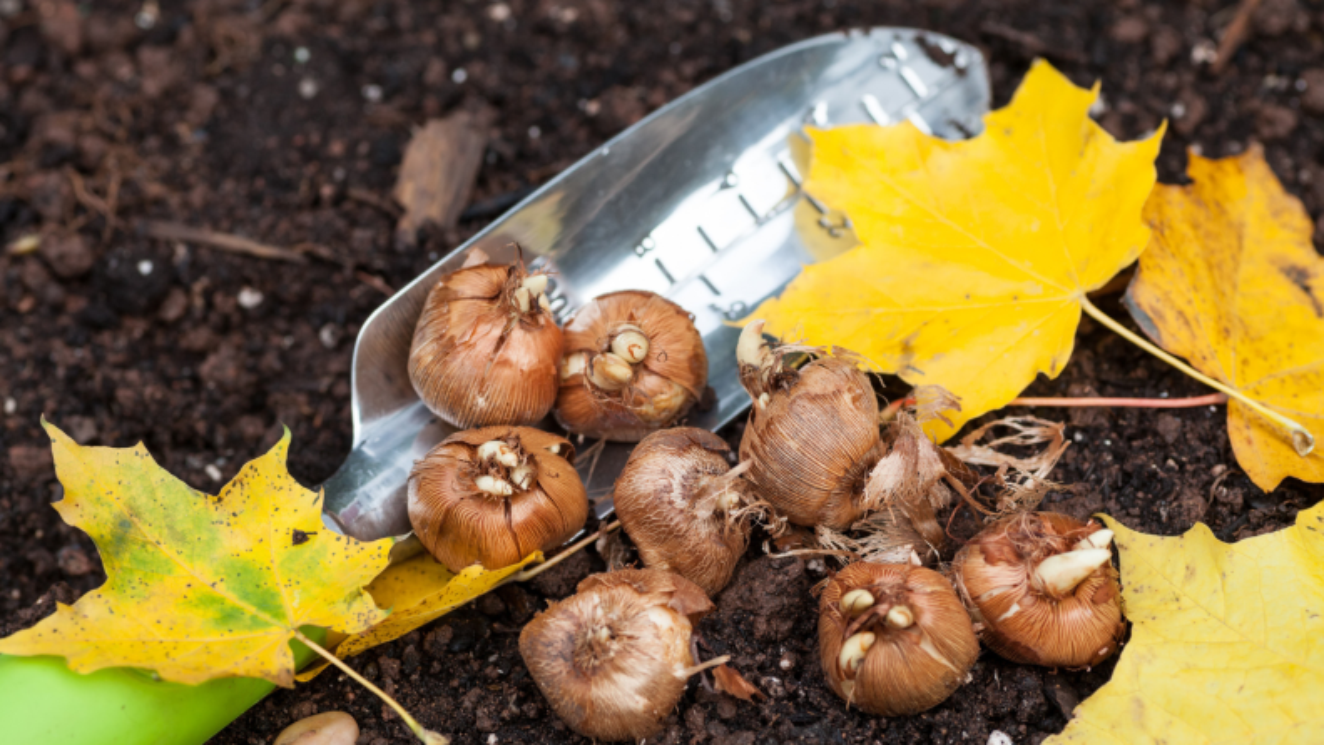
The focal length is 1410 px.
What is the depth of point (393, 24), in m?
0.360
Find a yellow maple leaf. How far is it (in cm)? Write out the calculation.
Pixel: (973, 244)
Endpoints: (773, 331), (1161, 134)
Size in pixels = √((1161 − 773)² + (331 − 134)²) = 435 px
Physical size ≈ 8.6 cm
Depth = focal length × physical size ÷ size in pixels = 1410 × 8.6 ÷ 435 = 27.9 cm
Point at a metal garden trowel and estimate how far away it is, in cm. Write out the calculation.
Pixel: (667, 229)
Endpoints: (326, 485), (948, 39)
Size in pixels = √((948 − 326)² + (485 − 39)²) = 765 px
Physical size ≈ 16.7 cm
Depth = focal length × physical size ÷ size in pixels = 1410 × 16.7 ÷ 765 = 30.8 cm
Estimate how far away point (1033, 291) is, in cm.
27.9
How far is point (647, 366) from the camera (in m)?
0.274
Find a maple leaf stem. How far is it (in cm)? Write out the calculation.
Pixel: (1137, 339)
Endpoints: (1080, 303), (1313, 445)
Size in pixels = √((1313 − 1080)² + (445 − 303)²) = 273 px
Physical size ≈ 5.2 cm
Depth = focal length × physical size ÷ size in pixels = 1410 × 5.2 ÷ 273 = 26.9 cm
